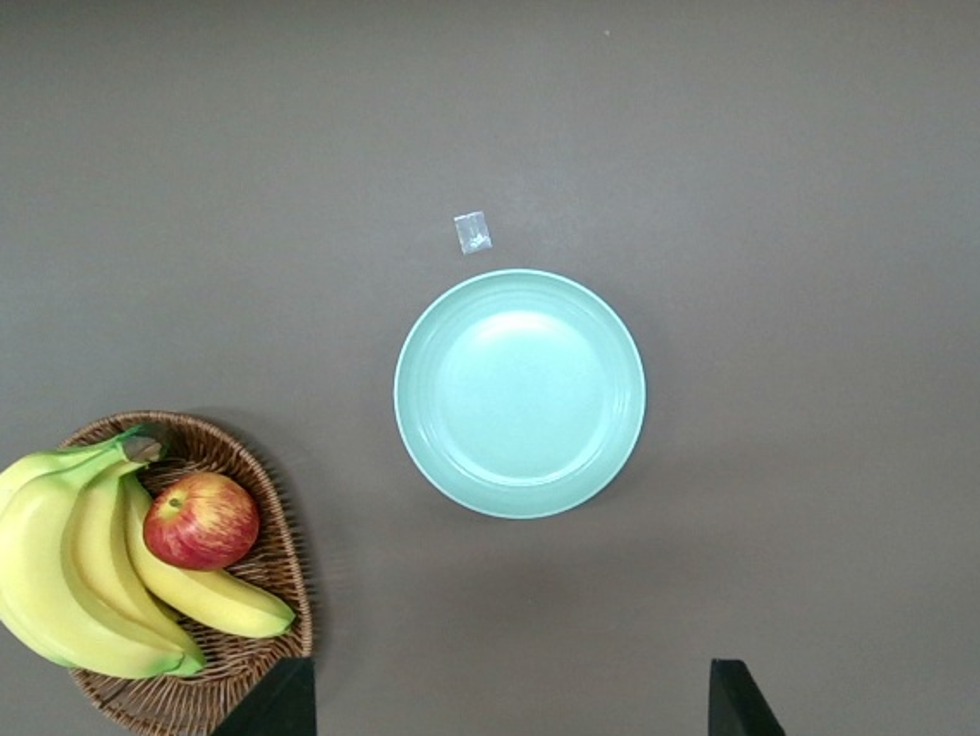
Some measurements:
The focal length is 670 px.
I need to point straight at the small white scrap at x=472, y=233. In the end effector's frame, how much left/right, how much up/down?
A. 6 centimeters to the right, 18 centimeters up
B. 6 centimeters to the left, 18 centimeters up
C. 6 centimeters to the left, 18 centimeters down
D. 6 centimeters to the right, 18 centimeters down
B
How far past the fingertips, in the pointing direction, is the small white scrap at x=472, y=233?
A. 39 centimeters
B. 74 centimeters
A
